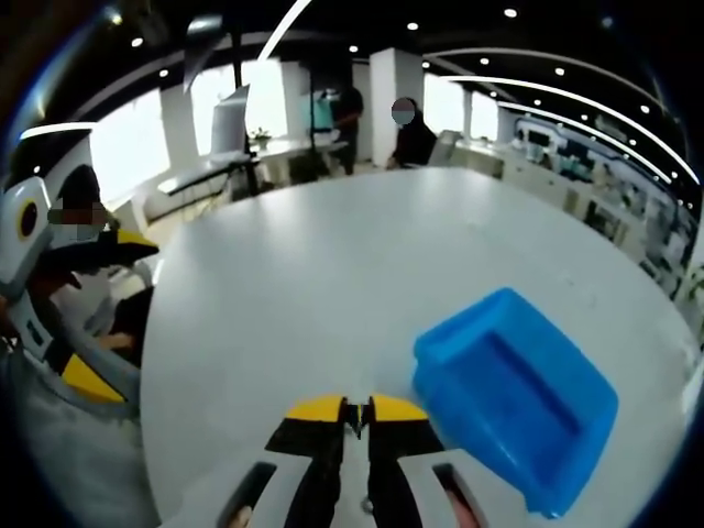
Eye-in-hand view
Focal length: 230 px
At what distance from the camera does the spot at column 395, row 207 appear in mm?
483
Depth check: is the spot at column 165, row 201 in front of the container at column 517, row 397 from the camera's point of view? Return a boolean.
false
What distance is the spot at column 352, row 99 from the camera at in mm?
1789
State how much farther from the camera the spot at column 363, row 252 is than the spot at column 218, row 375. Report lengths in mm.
160
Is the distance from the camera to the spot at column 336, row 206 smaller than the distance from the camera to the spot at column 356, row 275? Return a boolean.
false
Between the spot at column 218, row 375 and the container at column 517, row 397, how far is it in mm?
279
